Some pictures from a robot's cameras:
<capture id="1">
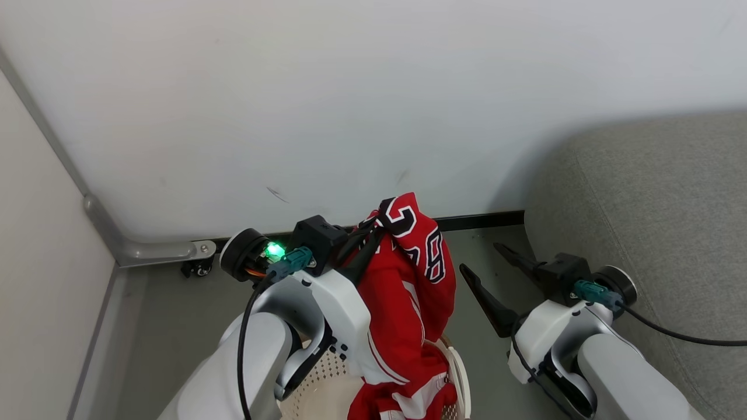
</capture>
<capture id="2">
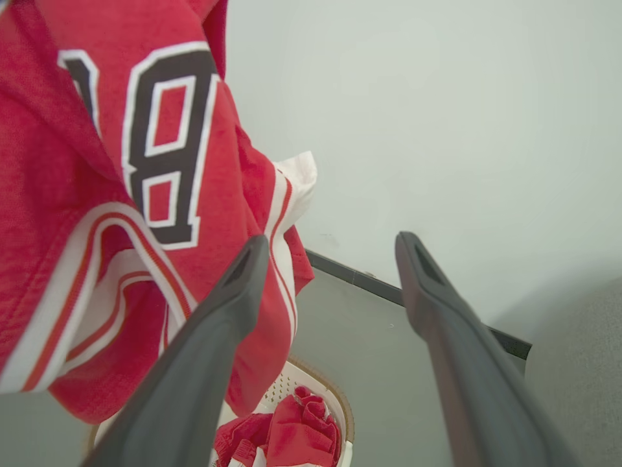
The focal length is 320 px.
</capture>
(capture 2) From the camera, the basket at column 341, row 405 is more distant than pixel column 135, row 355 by 0.265 m.
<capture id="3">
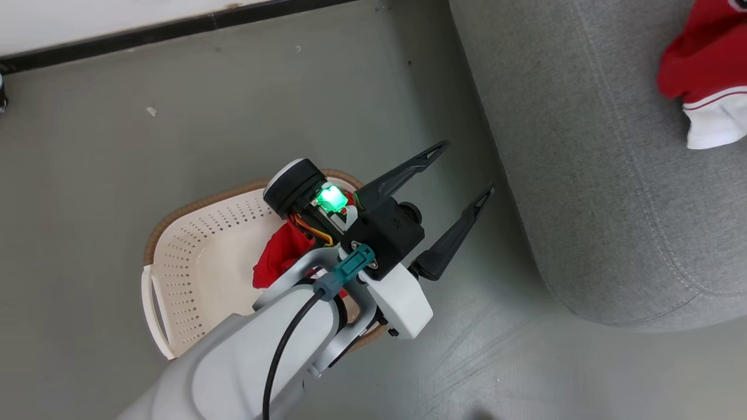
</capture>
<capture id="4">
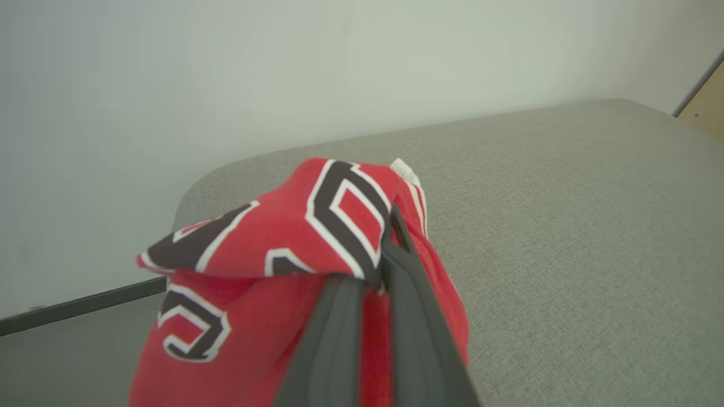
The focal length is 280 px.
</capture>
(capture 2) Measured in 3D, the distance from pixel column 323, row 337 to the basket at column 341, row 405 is 0.252 m.
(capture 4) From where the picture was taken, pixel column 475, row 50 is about 0.430 m away.
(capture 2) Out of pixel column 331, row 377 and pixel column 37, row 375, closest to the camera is pixel column 37, row 375.
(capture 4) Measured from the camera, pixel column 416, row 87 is 0.450 m away.
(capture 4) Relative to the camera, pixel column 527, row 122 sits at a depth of 0.470 m.
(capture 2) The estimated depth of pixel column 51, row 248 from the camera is 0.104 m.
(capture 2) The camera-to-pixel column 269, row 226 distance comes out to 0.141 m.
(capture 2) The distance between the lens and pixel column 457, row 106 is 0.448 m.
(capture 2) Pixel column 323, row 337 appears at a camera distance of 0.668 m.
